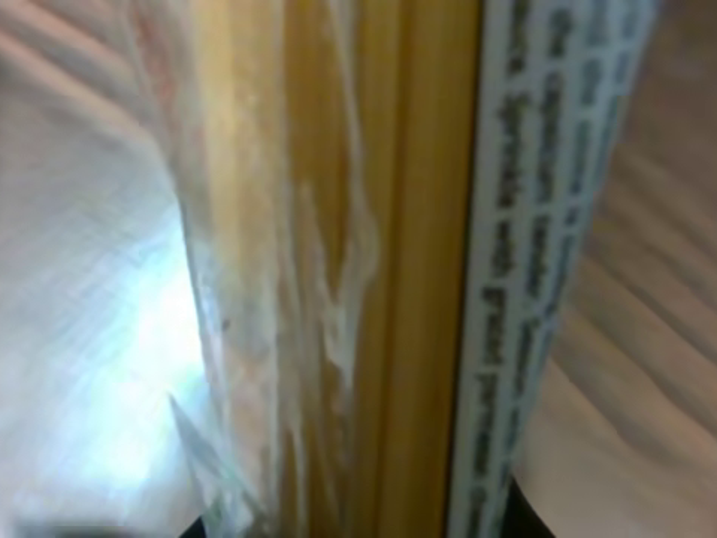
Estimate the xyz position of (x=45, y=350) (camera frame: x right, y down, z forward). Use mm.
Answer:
(-97, 25, 144)

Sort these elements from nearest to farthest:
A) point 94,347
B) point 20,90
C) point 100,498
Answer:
1. point 20,90
2. point 94,347
3. point 100,498

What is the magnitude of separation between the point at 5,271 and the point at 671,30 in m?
0.189

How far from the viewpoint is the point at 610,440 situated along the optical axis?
0.166m

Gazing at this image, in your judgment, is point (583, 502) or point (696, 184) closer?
point (696, 184)

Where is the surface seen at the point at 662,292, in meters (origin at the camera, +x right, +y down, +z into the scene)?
(0.090, 0.007, 0.148)

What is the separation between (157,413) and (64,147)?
0.086 m

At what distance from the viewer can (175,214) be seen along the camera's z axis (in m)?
0.131

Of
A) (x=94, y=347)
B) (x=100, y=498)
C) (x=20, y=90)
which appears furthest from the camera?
(x=100, y=498)

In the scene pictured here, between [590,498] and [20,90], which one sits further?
[590,498]

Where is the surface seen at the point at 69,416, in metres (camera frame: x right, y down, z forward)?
(-0.095, 0.048, 0.153)

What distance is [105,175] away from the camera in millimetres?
127

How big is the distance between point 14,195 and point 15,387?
0.064m

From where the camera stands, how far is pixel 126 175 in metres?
0.127

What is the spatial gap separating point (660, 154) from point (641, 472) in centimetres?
11.0

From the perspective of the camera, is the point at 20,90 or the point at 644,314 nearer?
the point at 20,90

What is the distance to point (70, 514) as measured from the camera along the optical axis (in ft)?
0.552

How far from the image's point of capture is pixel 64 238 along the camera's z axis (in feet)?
0.434

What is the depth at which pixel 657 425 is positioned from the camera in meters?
0.165

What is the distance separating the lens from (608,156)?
0.132 metres

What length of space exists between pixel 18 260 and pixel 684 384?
20.8 cm

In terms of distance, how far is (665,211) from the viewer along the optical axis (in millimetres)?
139

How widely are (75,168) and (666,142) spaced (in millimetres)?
158
